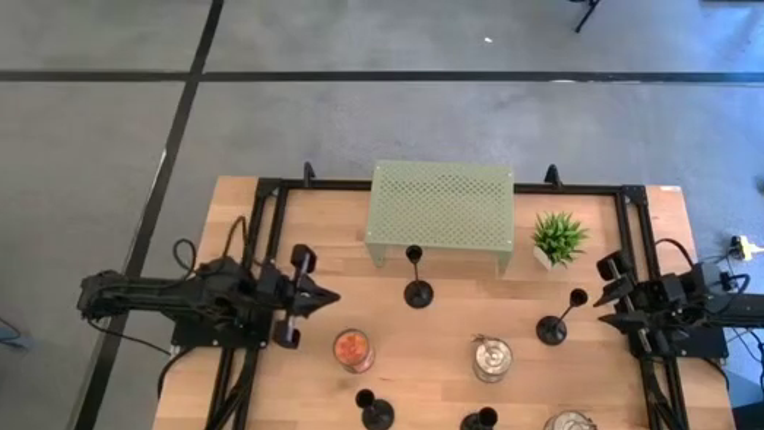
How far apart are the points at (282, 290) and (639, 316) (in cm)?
61.7
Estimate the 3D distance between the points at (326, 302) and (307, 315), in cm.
5.1
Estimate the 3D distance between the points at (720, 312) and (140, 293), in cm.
106.8
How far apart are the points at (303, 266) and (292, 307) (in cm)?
9.3
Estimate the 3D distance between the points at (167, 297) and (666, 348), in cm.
88.3
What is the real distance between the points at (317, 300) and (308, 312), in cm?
4.6
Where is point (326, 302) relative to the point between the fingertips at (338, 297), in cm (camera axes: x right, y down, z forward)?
-2.1, 0.8, -0.1
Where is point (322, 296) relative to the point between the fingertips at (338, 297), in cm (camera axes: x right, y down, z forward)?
-2.8, -0.3, -0.5
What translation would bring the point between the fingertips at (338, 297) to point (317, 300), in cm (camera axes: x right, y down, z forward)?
-3.5, 0.5, -0.8
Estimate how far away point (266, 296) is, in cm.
79.6
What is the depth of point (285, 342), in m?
0.801
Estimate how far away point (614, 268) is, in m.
0.830
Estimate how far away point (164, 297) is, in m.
0.857
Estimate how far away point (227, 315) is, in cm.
91.0
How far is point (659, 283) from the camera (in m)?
0.765
